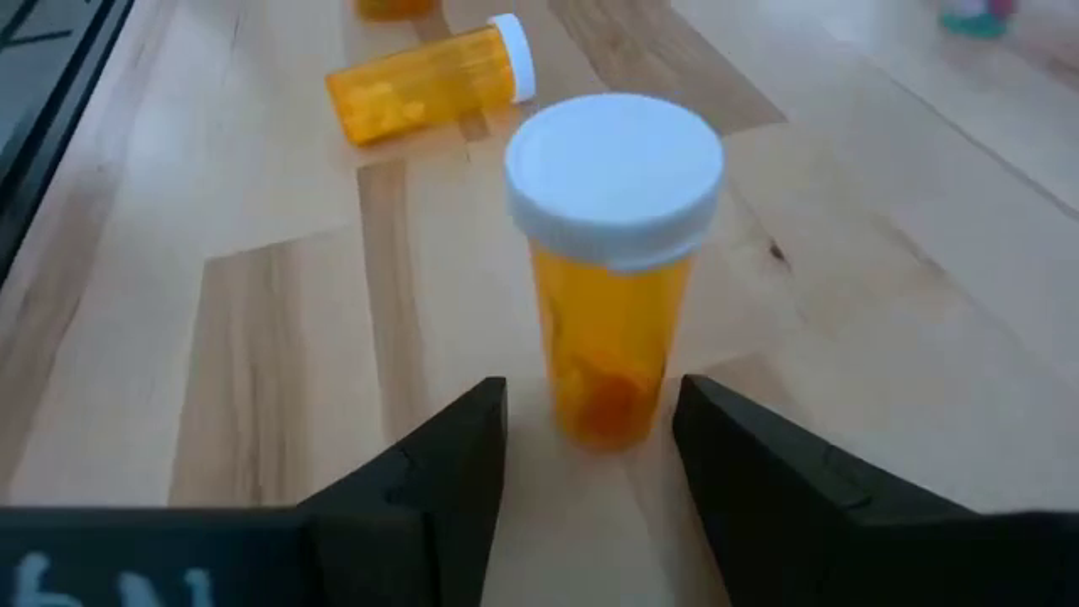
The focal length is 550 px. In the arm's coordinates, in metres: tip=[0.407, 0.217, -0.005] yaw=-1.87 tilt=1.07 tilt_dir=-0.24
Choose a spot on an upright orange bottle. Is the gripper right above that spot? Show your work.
Upright orange bottle: at (611, 272)
Spot straight below the gripper: (598, 399)
Error right in the image ≈ 0.003 m
Error up in the image ≈ -0.015 m, ignoring height (the point only appears above the landing spot because of the viewpoint)
Image right, in the arm's axes = (cos(yaw), sin(yaw)) = (cos(-1.87), sin(-1.87)) = (-0.295, -0.956)
Image up, in the arm's axes = (-sin(yaw), cos(yaw)) = (0.956, -0.295)
Move = error right × image right + error up × image up = 0.003 × (-0.295, -0.956) + (-0.015) × (0.956, -0.295) = (-0.015, 0.002) m
Target = tip + move = (0.407, 0.217) + (-0.015, 0.002) = (0.392, 0.219) m
Length of the move = √((-0.015)² + 0.002²) = 0.015 m
Lined up (within 0.02 m)? 0.015 < 0.02, so yes
